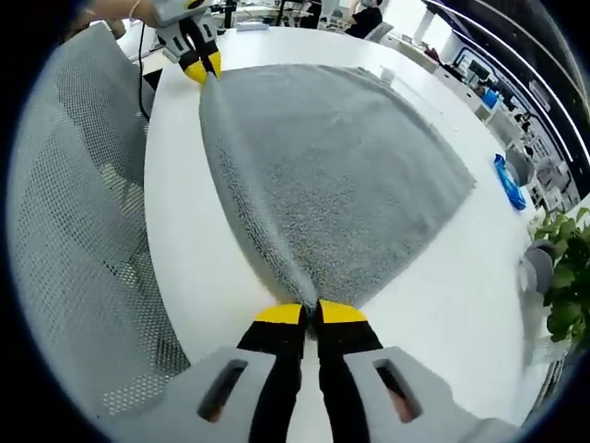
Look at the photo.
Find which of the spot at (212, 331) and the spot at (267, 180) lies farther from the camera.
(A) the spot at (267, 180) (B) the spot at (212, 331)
(A)
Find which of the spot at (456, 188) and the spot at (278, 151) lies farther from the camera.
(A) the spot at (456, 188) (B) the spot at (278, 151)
(A)
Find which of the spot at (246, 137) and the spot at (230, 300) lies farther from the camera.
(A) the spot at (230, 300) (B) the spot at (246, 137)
(B)
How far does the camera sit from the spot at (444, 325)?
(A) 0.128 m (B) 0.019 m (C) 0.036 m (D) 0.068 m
(A)
